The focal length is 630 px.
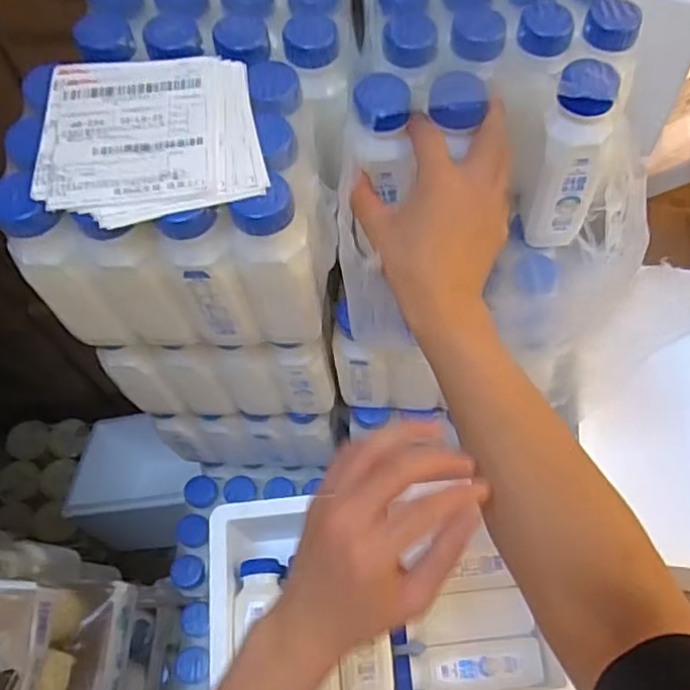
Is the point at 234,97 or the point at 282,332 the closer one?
the point at 234,97

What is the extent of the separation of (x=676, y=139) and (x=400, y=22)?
0.55 m

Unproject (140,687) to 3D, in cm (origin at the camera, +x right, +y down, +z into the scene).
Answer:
(-22.5, 38.3, 69.1)

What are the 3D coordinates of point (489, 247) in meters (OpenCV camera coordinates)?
(0.103, -0.067, 0.447)

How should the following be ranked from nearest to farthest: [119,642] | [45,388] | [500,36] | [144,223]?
[144,223] < [500,36] < [119,642] < [45,388]

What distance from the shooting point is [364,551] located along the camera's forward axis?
1.072ft

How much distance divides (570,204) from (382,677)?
453 millimetres

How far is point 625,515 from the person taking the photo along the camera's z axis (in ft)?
1.11

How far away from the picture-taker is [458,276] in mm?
426

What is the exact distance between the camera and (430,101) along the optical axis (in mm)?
449

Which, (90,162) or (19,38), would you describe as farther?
(19,38)

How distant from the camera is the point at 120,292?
0.47 metres

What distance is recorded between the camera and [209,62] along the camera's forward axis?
462mm

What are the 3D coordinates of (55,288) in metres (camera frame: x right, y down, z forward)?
(-0.198, -0.037, 0.463)

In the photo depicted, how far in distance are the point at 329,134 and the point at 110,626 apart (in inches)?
20.28

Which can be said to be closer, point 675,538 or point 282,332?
point 282,332

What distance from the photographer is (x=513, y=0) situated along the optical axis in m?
0.50

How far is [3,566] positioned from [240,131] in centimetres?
60.3

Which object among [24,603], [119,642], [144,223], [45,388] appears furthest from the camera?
[45,388]

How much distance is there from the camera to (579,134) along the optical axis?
1.485ft

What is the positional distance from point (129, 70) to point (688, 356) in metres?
0.70

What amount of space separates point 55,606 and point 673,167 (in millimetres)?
912

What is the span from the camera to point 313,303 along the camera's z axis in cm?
48.6
